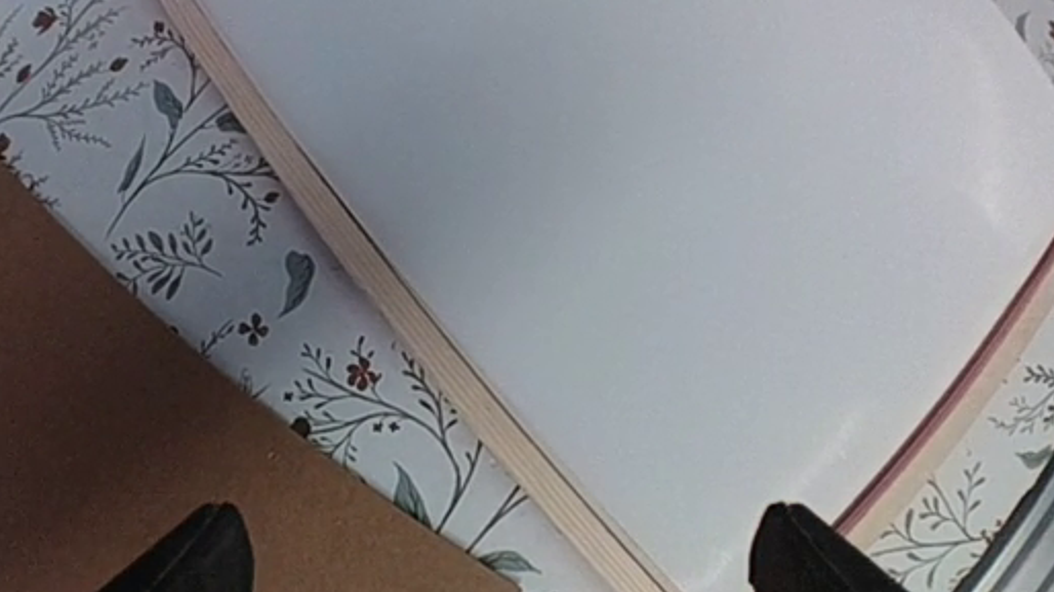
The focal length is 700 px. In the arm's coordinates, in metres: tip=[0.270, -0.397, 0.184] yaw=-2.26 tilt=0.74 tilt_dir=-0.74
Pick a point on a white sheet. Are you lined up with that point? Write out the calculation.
White sheet: pixel (708, 152)
Where the gripper would land, going straight down: (483, 454)
Error right in the image ≈ 0.100 m
Error up in the image ≈ 0.128 m
Image right, in the arm's axes = (cos(yaw), sin(yaw)) = (cos(-2.26), sin(-2.26)) = (-0.636, -0.772)
Image up, in the arm's axes = (-sin(yaw), cos(yaw)) = (0.772, -0.636)
Move = error right * image right + error up * image up = 0.100 * (-0.636, -0.772) + 0.128 * (0.772, -0.636) = (0.035, -0.159) m
Goal = tip + move = (0.270, -0.397) + (0.035, -0.159) = (0.305, -0.556) m
Distance to move = sqrt(0.035^2 + (-0.159)^2) = 0.163 m
Lined up (within 0.02 m)? 0.163 >= 0.02, so no
